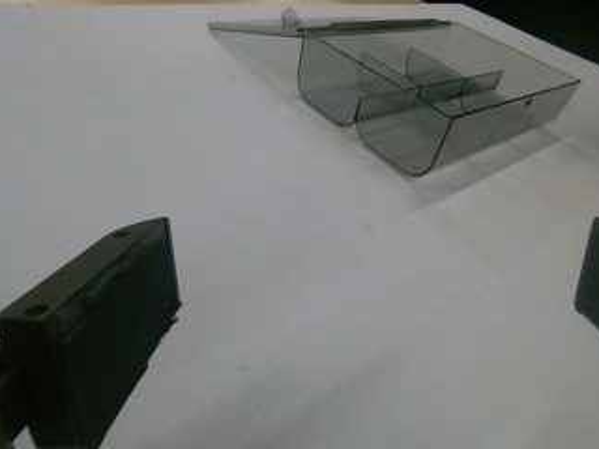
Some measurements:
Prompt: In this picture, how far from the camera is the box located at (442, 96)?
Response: The depth is 30.3 centimeters.

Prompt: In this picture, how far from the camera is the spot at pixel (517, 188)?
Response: The depth is 24.9 centimeters.

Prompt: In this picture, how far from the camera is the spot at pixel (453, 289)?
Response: The depth is 17.7 centimeters.

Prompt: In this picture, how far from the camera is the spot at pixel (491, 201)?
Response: The depth is 23.4 centimeters.

